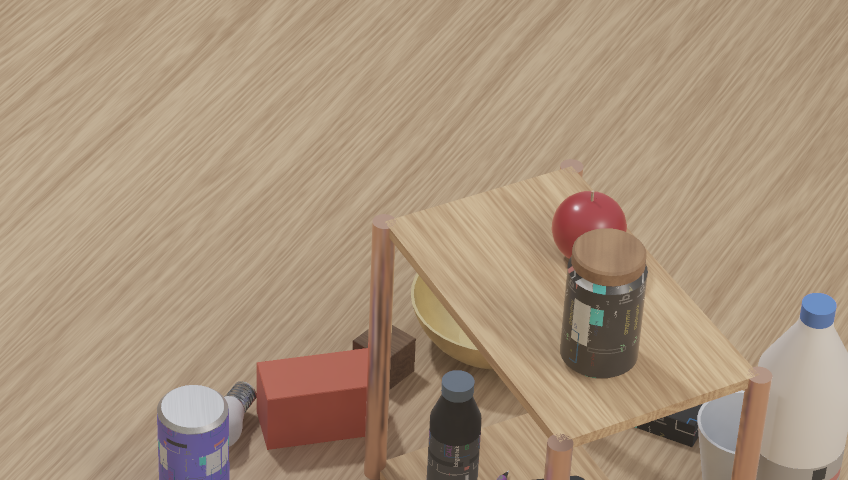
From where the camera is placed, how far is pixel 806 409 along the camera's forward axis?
2386 millimetres

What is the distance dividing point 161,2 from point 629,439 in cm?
89.5

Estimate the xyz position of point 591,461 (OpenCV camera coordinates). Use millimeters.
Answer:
(162, 214, 2636)

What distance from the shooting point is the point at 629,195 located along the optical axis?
2.981 meters

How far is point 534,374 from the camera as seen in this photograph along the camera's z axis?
2283 millimetres

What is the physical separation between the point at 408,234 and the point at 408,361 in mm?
330

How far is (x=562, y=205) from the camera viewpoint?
7.805 ft

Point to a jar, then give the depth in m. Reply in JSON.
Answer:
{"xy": [604, 303], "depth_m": 2.222}

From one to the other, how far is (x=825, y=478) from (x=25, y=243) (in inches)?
36.05

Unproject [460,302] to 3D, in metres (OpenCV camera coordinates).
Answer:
(0.031, 0.054, 2.351)

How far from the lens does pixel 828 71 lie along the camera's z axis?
125.09 inches

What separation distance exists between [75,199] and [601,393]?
86.8 centimetres

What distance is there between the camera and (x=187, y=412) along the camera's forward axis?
2.505 metres

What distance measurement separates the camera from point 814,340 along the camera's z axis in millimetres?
2371

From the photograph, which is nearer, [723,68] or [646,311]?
[646,311]

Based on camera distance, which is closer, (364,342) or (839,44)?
(364,342)

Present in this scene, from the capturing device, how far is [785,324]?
2.822 meters
